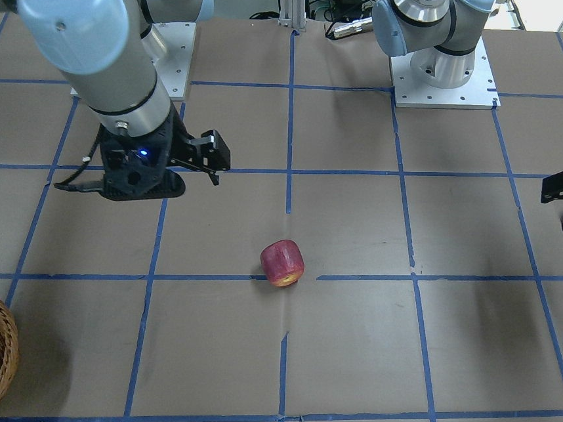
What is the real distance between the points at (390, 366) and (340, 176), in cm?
39.8
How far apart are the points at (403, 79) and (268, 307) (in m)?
0.632
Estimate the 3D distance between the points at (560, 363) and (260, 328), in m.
0.528
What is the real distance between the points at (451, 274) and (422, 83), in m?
0.481
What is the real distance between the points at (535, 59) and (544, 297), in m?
0.649
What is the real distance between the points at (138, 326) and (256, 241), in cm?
25.6
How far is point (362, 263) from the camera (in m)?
0.874
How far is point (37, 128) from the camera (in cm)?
99.5
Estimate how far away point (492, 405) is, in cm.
75.8
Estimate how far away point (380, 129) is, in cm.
104.2
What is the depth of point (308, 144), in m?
1.007
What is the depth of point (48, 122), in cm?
100.2
